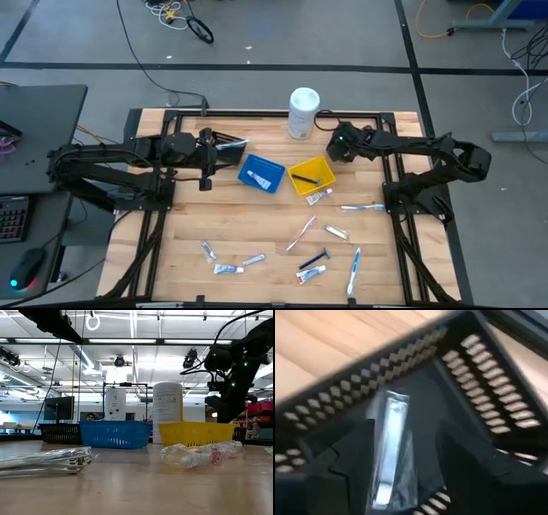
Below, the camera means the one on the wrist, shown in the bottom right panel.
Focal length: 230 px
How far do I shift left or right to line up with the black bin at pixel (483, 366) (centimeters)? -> Right: 6 centimeters
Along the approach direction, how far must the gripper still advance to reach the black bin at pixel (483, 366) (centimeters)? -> ~7 centimeters
